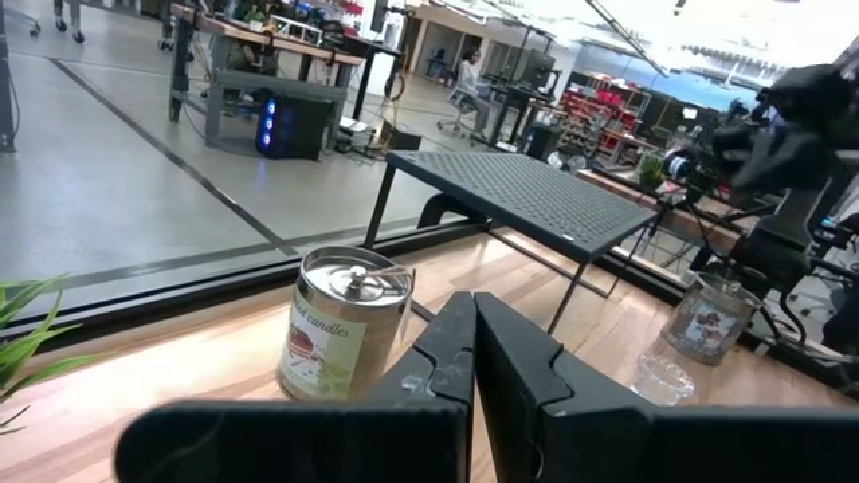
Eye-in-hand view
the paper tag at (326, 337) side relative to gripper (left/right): left
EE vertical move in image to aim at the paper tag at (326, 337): down
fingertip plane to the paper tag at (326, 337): 139 millimeters
